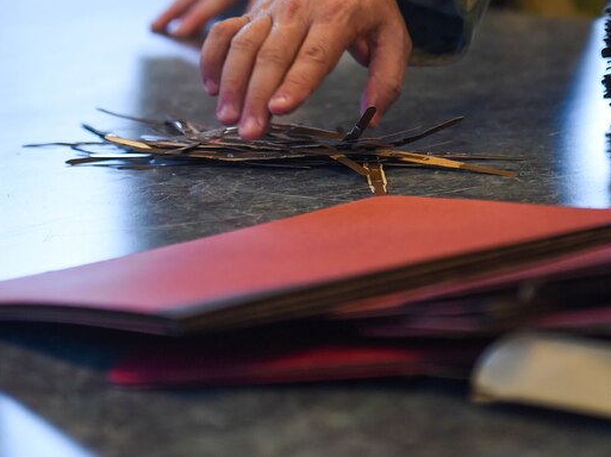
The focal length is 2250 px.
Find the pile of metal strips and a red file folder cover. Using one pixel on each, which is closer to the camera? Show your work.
Pile of metal strips: at (274, 150), depth ≈ 115.8 cm
Red file folder cover: at (299, 262), depth ≈ 91.3 cm
Compare the depths: 91.3 < 115.8
Closer: red file folder cover
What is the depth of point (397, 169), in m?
1.138
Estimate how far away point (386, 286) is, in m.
0.866
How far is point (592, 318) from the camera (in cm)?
81.5
